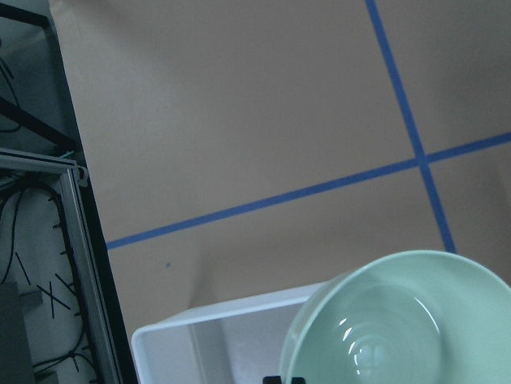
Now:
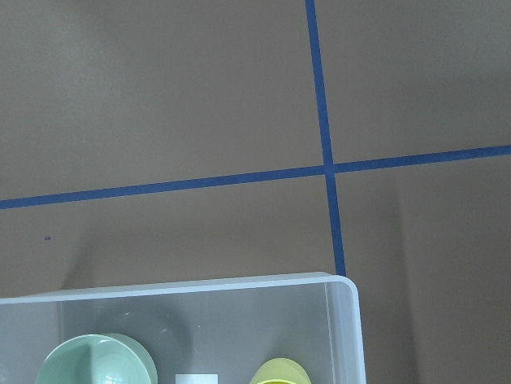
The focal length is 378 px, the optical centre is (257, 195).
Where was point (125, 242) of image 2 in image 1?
[238, 260]
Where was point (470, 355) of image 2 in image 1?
out of view
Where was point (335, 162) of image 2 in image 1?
[426, 153]
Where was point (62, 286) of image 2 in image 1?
[189, 307]
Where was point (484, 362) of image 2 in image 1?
out of view
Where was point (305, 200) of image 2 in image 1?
[403, 194]
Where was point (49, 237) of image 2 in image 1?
[169, 264]
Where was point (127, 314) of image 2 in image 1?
[251, 325]
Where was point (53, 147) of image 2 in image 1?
[158, 185]
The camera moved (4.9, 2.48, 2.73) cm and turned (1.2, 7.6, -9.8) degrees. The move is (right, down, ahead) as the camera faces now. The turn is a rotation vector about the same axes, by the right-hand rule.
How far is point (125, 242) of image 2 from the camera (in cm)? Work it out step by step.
Same point in image 1: (238, 260)
Lens distortion: small
With the camera's turn undone = (238, 260) rotated by (-1.2, -7.6, 9.8) degrees = (175, 261)
Disparity in x = 175 - 125 = 50 px
Pixels from centre = 175 - 257 = -82 px
Depth = (focal length * move right - pixels from centre * move ahead) / disparity = (378 * 4.9 - (-82) * 2.73) / 50 = (1852.2 - (-223.86)) / 50 = 2076.06 / 50 = 41.5 cm
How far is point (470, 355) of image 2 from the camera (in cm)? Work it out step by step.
Same point in image 1: out of view, so can't triangulate
Depth ~ 37.4 cm
